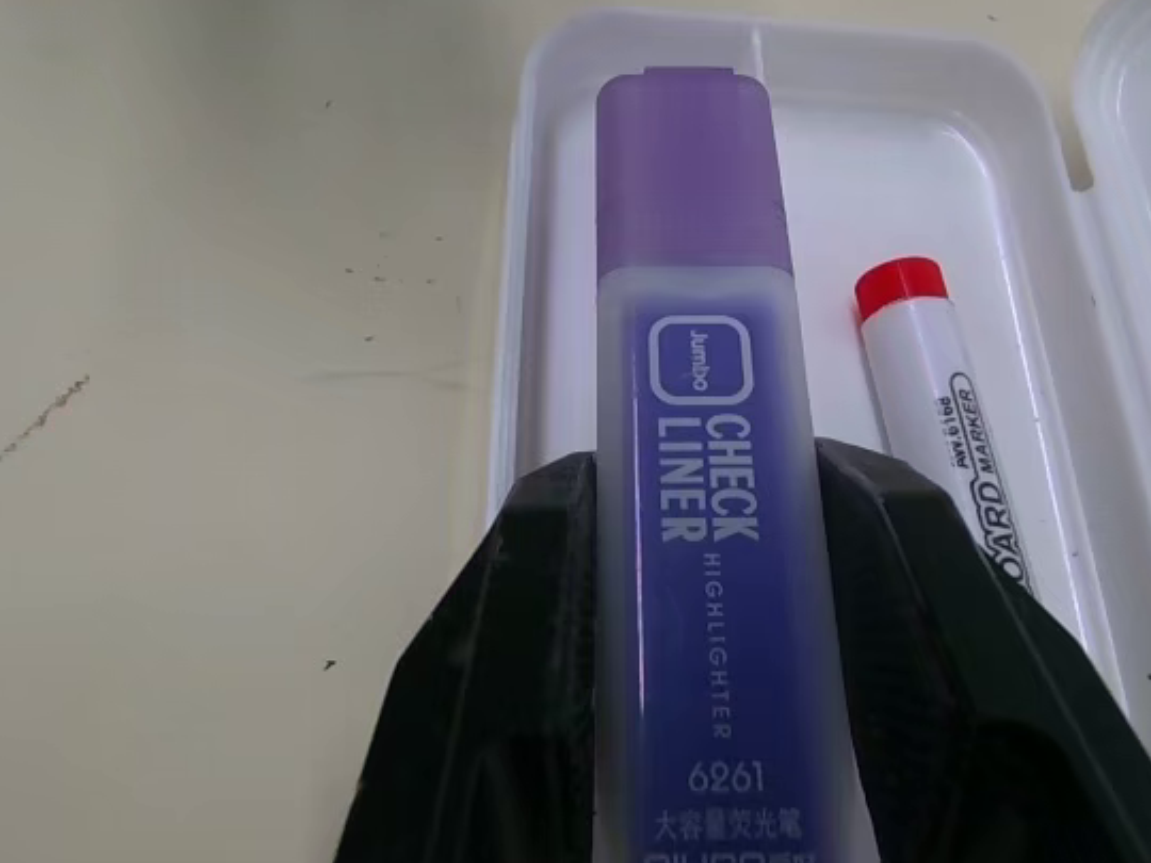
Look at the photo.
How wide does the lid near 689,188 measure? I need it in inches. 0.9 inches
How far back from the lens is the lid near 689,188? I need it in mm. 105 millimetres
